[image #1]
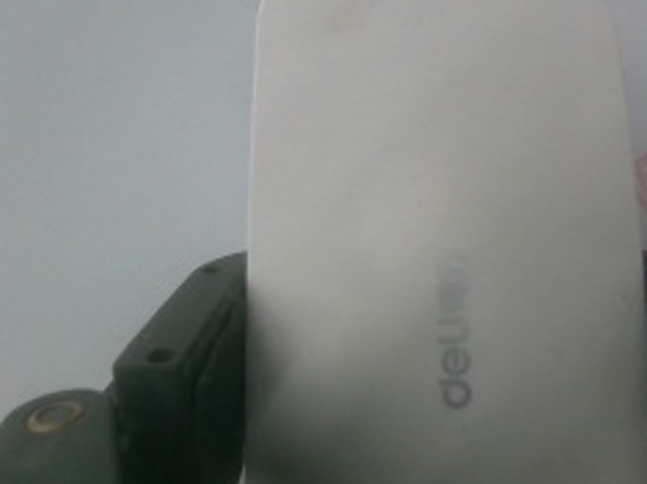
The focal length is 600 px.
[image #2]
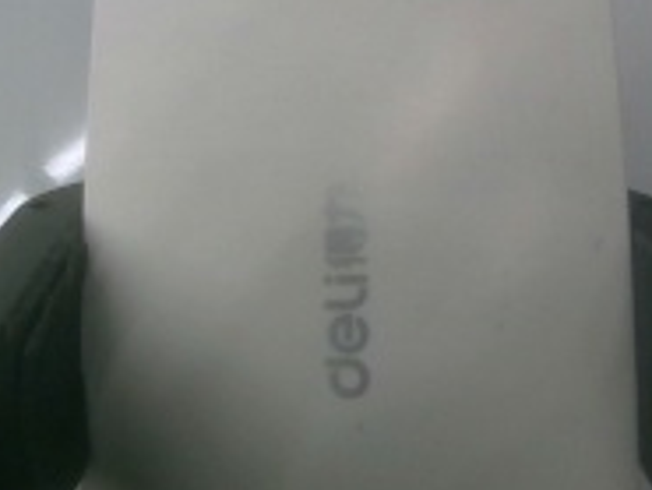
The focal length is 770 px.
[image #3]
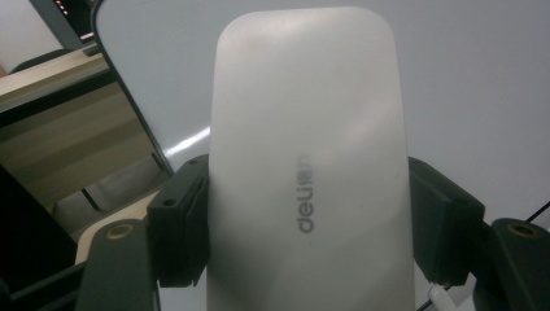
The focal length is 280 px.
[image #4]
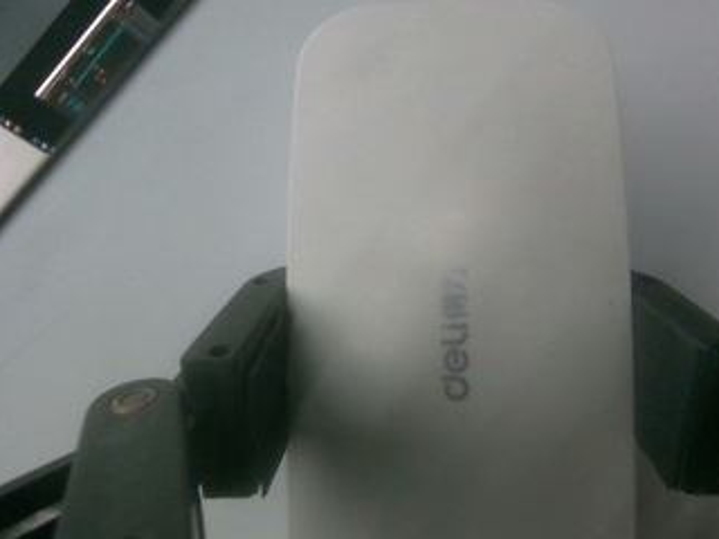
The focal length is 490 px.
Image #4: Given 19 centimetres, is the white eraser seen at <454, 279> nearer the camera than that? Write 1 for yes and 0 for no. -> 1
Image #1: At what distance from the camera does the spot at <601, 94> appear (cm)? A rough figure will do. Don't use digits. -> Nine centimetres.
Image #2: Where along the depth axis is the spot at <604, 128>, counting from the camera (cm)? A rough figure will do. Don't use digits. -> Nine centimetres.
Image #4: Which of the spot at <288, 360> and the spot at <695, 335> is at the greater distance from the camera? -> The spot at <288, 360>.
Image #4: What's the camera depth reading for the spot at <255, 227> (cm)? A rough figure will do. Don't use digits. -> Thirteen centimetres.
